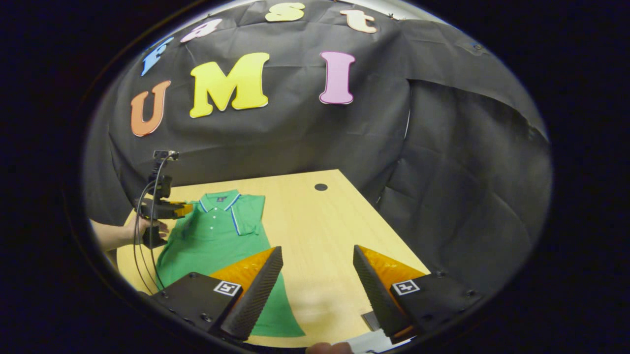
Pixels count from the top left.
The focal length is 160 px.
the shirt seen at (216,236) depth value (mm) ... 376
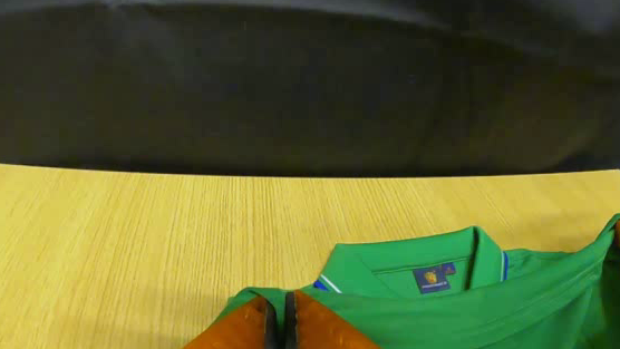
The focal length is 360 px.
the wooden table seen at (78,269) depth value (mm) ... 215
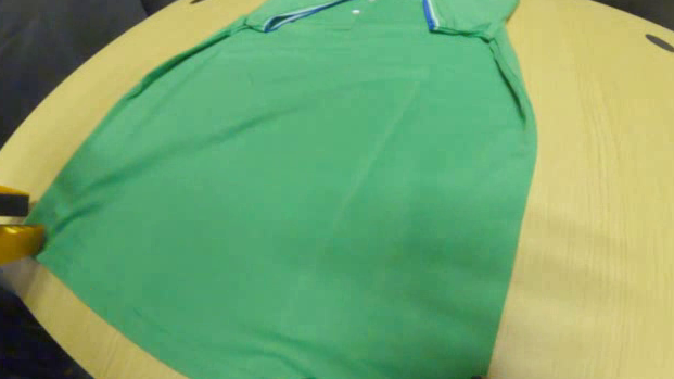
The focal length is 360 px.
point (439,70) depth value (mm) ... 273
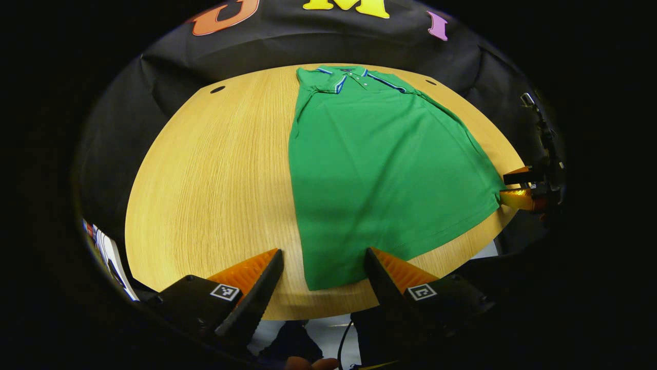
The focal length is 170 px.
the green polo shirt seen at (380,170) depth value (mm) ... 180
